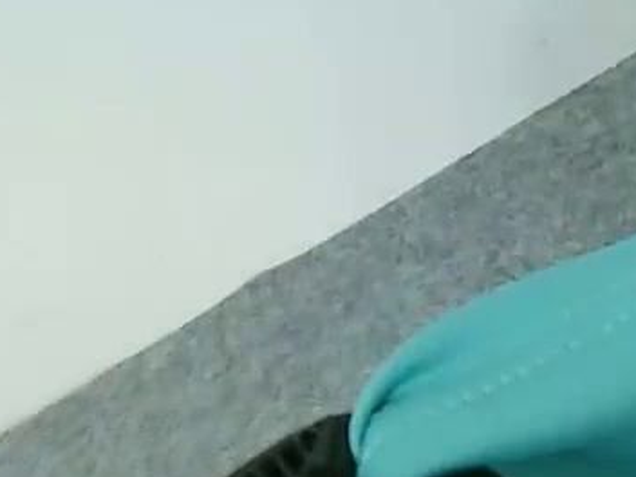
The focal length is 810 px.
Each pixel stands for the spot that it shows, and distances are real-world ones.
line length the spot at (223, 94) to the spot at (282, 289): 11.9 centimetres
camera-to-spot at (223, 94) distance: 38.7 centimetres
depth of the spot at (535, 105): 41.8 centimetres
depth order the spot at (535, 382) vs the spot at (188, 243) - farther: the spot at (188, 243)
Distance (the spot at (535, 382), the spot at (96, 289)): 36.3 centimetres
